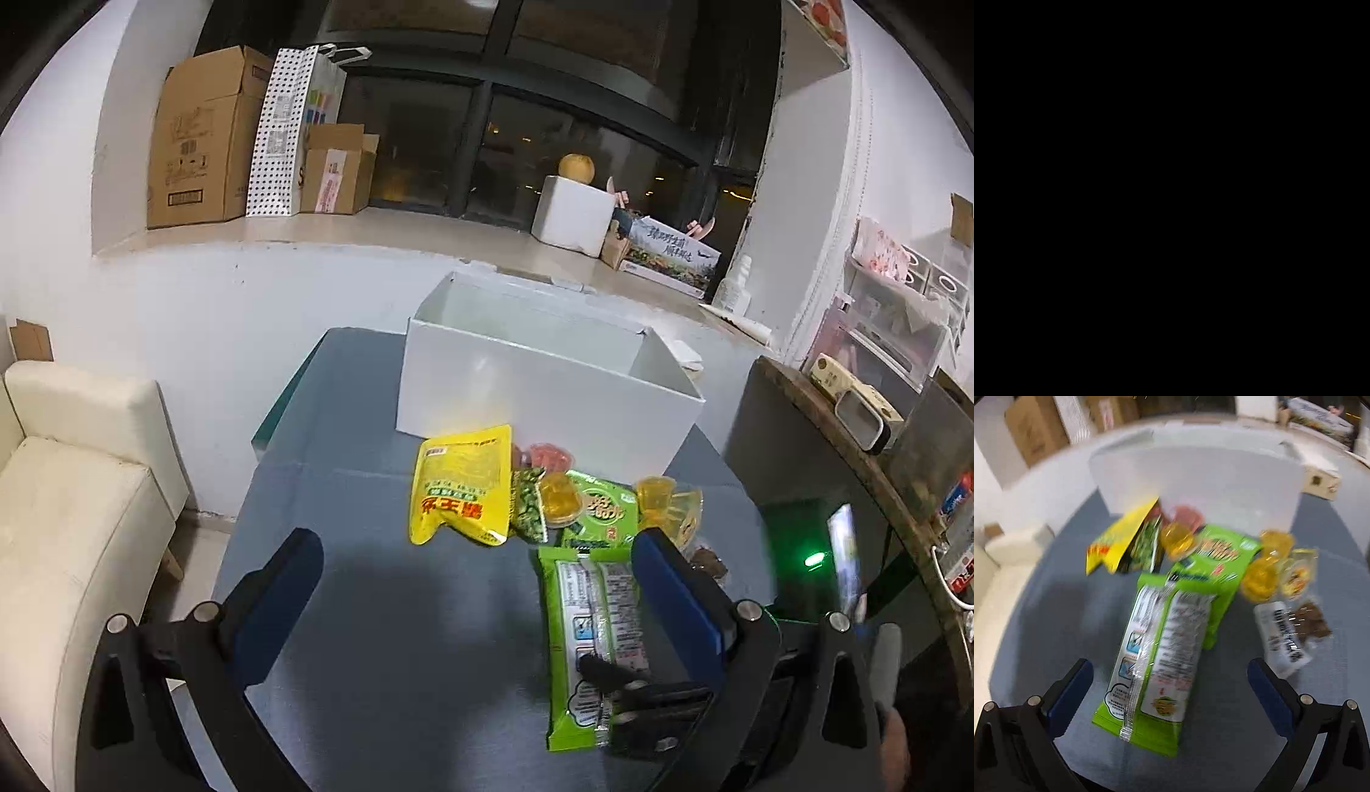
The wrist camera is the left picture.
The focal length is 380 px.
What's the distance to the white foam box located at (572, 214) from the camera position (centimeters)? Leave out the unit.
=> 79.5
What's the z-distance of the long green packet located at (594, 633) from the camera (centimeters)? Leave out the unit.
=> 20.9
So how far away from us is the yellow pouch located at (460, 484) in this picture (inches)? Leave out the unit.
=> 11.5
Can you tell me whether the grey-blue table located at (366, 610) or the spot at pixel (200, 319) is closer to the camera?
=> grey-blue table located at (366, 610)
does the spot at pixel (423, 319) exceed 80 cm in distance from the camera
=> no
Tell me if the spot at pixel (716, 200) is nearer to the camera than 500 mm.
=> no
